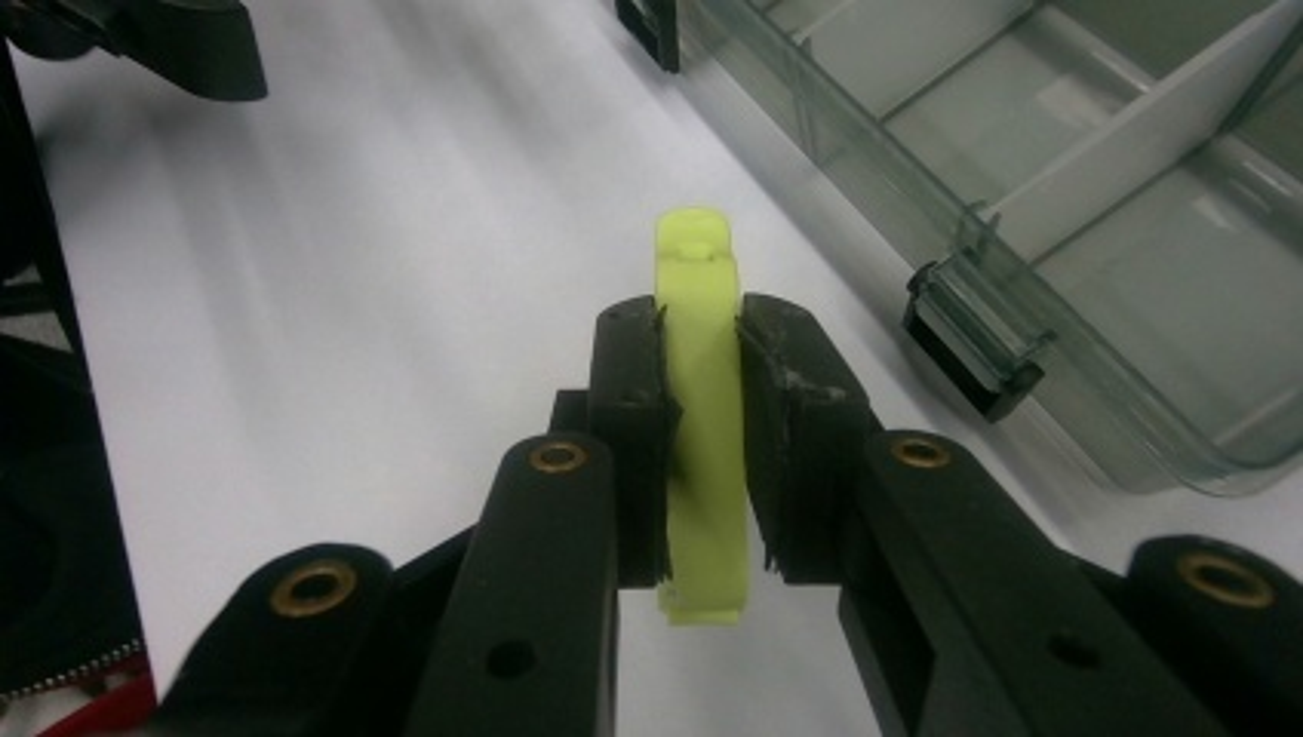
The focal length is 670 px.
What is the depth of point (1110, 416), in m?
0.107
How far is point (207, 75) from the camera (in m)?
0.113
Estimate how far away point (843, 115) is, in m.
0.120
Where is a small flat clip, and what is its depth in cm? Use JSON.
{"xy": [699, 308], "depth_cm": 9.4}
